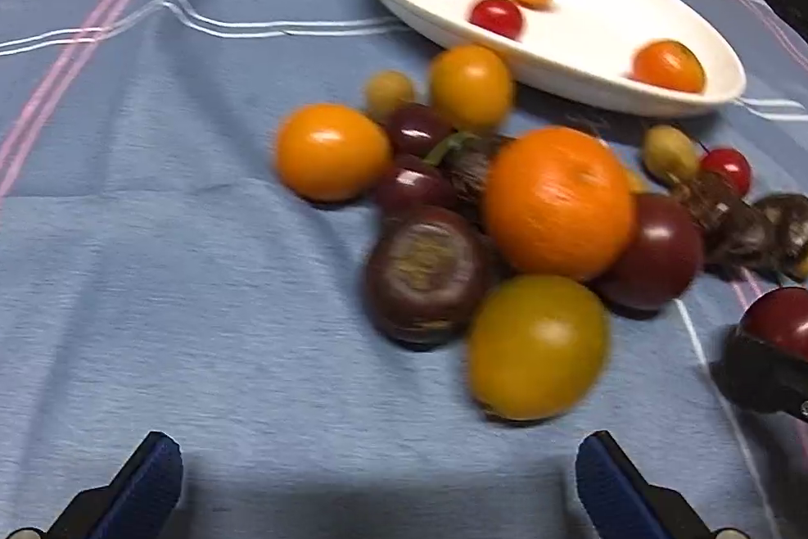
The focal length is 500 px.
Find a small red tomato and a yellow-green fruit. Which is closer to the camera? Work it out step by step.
Small red tomato: at (498, 15), depth ≈ 21.7 cm
Yellow-green fruit: at (539, 337), depth ≈ 11.8 cm
Compare the depths: 11.8 < 21.7
Answer: yellow-green fruit
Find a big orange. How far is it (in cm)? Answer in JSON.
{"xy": [557, 200], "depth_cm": 12.4}
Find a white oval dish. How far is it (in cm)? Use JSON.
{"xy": [576, 48], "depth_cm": 25.7}
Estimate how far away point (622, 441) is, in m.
0.13
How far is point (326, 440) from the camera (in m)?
0.13
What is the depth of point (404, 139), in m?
0.17
